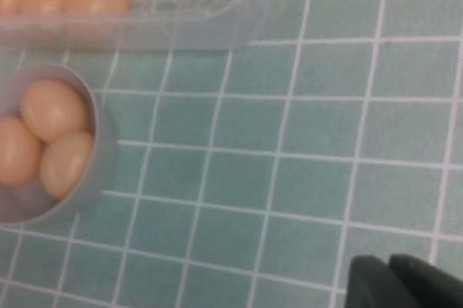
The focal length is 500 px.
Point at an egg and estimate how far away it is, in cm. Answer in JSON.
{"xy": [12, 149], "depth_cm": 36.3}
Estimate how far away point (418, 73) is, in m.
0.303
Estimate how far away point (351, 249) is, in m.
0.297
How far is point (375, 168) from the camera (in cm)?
30.1
